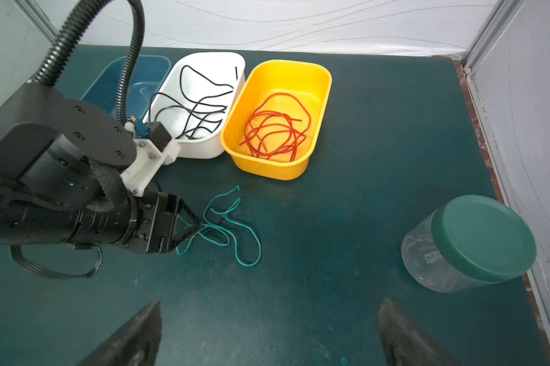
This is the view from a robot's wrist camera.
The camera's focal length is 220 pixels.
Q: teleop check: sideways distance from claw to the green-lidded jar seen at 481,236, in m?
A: right: 0.208m
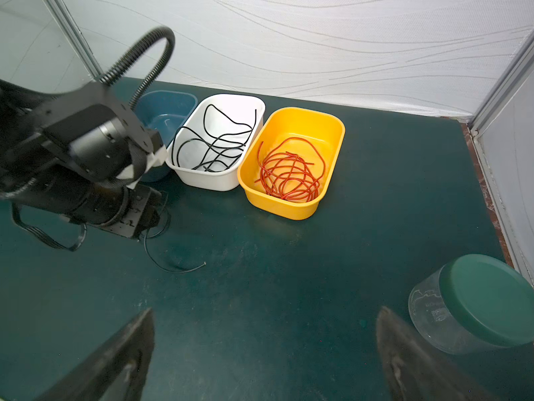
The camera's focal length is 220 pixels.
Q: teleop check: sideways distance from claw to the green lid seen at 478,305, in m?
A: right: 0.211m
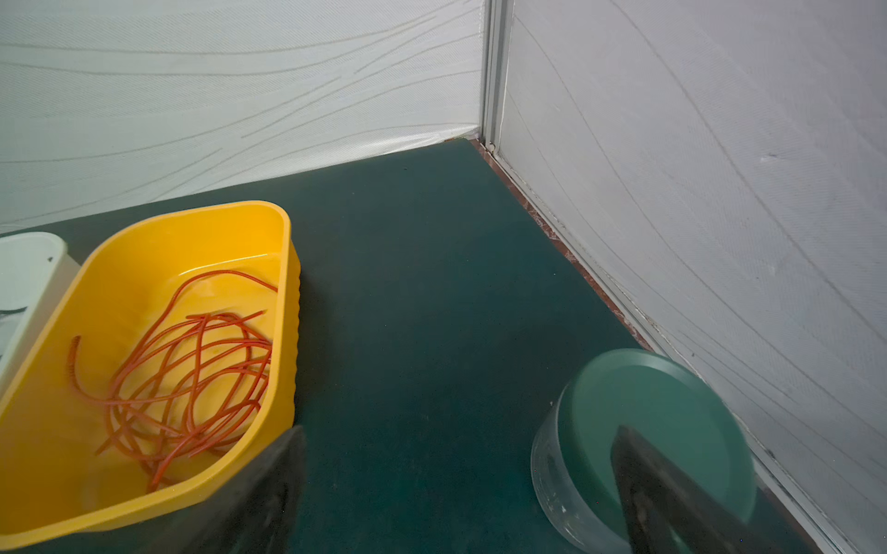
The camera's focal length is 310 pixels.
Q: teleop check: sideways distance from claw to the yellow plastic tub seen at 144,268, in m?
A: left: 0.303m
